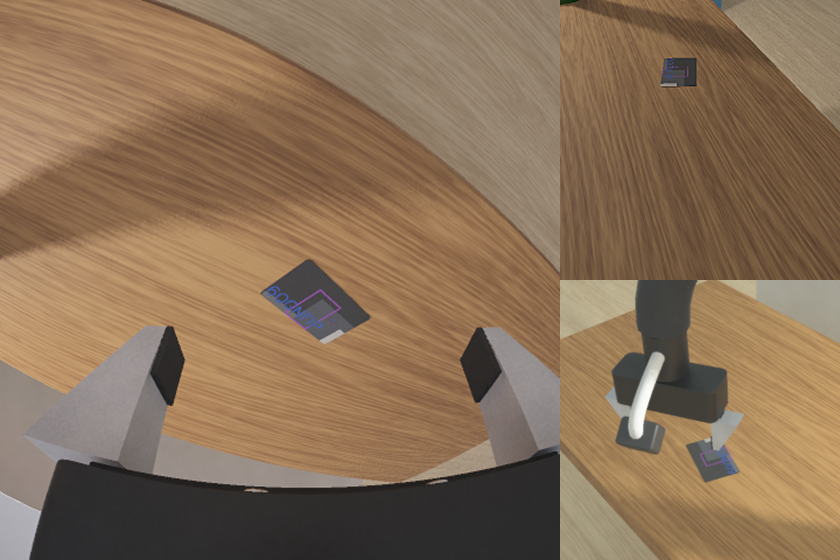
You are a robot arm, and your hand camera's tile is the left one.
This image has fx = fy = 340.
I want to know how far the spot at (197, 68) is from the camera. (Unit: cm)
~17.0 centimetres
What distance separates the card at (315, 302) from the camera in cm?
~28.1 centimetres
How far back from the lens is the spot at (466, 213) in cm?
~21.9 centimetres
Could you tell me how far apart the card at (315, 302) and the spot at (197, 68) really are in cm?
~20.0 centimetres
